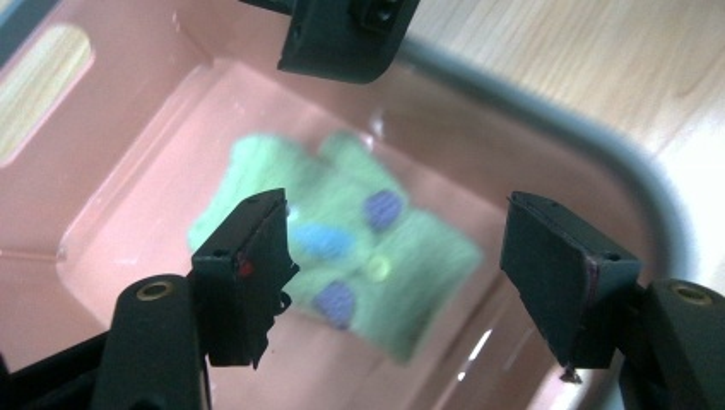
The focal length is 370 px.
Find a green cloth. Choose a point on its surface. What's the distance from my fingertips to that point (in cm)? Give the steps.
Where the fingertips would meet: at (394, 229), depth ~ 11.4 cm
Green cloth: at (385, 260), depth ~ 15.0 cm
Ahead = object depth - fingertip depth = 15.0 - 11.4 = 3.6 cm
Right of the fingertips ~ 0.0 cm
Down from the fingertips ~ 1.5 cm
Straight-line distance = sqrt(ahead**2 + right**2 + down**2) = sqrt(3.6**2 + 0.0**2 + 1.5**2) = 3.9 cm
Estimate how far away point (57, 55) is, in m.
0.18
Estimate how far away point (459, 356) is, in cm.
17.2
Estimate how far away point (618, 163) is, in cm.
10.2
